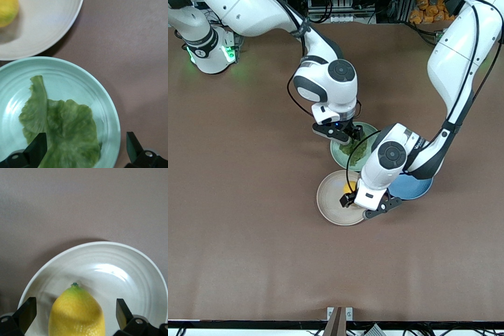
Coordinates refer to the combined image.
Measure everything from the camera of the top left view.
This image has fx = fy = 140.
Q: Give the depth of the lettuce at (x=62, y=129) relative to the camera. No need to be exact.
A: 19 cm
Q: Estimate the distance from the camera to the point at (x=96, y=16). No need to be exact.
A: 19 cm
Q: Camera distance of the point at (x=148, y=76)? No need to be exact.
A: 19 cm
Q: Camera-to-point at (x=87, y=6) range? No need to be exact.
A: 19 cm
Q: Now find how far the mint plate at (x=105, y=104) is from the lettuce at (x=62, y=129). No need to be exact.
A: 7 cm
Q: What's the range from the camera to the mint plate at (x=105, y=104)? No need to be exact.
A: 18 cm
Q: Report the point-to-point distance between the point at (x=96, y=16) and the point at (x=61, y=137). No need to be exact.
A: 18 cm
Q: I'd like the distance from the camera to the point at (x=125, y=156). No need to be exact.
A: 20 cm
